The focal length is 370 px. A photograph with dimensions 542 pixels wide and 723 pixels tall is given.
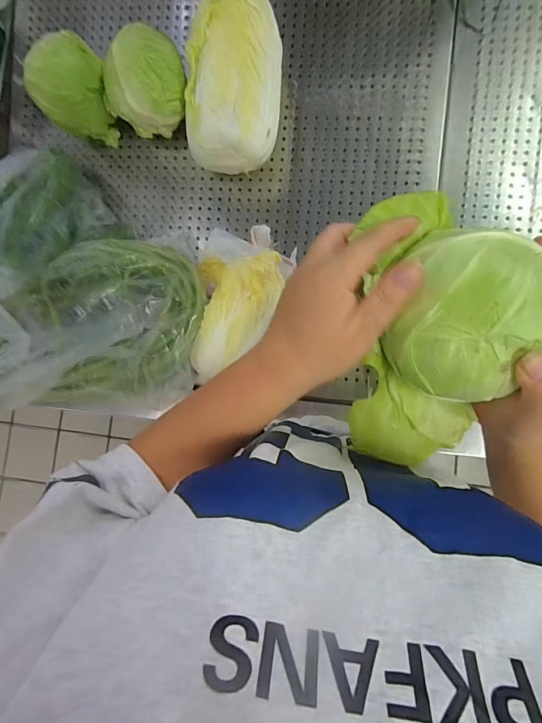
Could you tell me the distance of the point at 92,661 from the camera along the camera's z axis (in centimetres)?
15.1

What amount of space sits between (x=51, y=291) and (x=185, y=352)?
177 millimetres

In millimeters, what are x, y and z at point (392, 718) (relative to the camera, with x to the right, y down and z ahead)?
(46, 136, 141)

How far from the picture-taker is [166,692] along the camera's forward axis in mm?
142

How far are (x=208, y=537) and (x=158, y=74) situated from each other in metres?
0.541

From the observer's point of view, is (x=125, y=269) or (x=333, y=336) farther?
(x=125, y=269)

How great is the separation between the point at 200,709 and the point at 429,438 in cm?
22.7

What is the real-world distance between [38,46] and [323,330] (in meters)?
0.535

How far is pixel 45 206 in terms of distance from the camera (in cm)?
49.7

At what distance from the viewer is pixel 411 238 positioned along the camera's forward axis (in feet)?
0.823

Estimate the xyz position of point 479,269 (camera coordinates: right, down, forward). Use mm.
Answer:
(121, -54, 216)

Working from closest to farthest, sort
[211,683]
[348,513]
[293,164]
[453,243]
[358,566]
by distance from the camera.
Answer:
[211,683] → [358,566] → [348,513] → [453,243] → [293,164]

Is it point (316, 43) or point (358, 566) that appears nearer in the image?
point (358, 566)

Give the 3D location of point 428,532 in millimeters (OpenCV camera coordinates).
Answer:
(84, 91, 199)

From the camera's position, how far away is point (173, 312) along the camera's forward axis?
0.508 m

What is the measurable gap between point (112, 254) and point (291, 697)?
493 millimetres

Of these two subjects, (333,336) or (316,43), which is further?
(316,43)

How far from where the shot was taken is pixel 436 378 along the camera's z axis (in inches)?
9.36

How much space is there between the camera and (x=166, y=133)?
544 mm

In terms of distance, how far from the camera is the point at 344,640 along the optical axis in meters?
0.160

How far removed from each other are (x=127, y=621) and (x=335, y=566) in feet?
0.323

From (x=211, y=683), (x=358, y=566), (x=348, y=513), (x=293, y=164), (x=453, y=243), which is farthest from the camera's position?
(x=293, y=164)

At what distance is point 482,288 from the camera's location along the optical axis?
0.702ft
